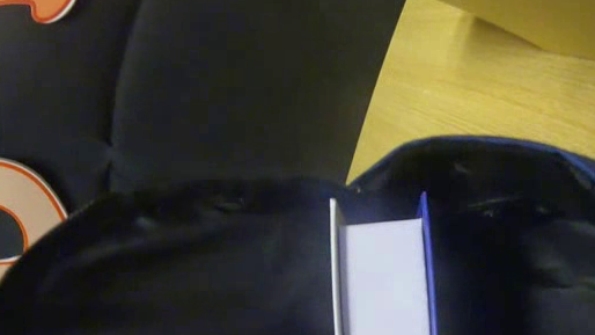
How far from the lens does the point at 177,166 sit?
43.8 cm

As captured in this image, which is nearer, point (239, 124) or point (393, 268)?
point (393, 268)

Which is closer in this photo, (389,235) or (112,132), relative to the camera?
(389,235)

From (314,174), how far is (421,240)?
0.395m

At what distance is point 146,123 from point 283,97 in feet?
0.582

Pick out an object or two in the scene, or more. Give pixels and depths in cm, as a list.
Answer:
- blue cover (387, 319): 11.0 cm

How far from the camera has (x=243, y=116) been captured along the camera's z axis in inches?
18.37

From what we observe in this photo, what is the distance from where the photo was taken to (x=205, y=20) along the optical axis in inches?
14.69

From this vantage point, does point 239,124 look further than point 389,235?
Yes

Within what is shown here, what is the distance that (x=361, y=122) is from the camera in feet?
1.735

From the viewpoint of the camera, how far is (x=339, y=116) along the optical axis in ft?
1.699

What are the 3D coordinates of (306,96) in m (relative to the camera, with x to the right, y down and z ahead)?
(0.009, -0.109, 0.495)

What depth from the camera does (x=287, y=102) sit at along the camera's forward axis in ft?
1.597

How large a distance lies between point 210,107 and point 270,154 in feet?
0.351

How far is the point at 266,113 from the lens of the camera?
0.478m

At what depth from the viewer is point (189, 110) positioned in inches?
17.25

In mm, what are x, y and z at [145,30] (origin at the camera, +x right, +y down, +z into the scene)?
(-167, -169, 347)

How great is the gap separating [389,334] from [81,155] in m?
0.407
